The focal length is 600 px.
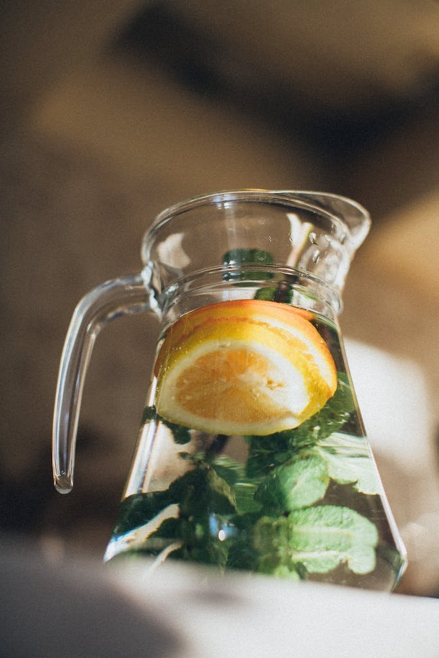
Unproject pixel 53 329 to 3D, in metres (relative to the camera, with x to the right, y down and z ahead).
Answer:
(-0.15, 0.00, 0.54)

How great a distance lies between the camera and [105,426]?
0.55m

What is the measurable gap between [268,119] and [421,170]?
245 millimetres

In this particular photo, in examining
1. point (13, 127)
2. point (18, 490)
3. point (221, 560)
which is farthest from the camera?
point (13, 127)

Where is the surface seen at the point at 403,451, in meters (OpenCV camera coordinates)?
(0.24, 0.16, 0.77)

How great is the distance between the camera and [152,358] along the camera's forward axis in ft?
1.97

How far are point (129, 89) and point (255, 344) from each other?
0.47 meters

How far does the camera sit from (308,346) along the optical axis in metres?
0.28

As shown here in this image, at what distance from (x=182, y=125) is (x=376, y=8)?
0.23m

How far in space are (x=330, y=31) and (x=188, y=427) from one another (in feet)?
1.73

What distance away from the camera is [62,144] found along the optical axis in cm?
60

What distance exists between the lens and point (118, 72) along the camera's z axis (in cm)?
62

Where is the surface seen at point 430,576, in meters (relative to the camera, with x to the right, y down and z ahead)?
(0.24, 0.28, 0.69)

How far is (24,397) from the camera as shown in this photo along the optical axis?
1.66ft

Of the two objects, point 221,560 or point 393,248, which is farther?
point 393,248

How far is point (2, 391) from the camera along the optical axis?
50cm

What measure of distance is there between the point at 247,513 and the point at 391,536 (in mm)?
69

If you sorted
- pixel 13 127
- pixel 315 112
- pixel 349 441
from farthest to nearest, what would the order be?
pixel 315 112
pixel 13 127
pixel 349 441

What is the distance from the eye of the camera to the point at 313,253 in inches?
12.4

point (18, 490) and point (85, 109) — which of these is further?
point (85, 109)

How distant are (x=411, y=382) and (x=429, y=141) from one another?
0.33m

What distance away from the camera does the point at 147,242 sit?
1.09 ft

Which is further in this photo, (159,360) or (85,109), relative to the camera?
(85,109)
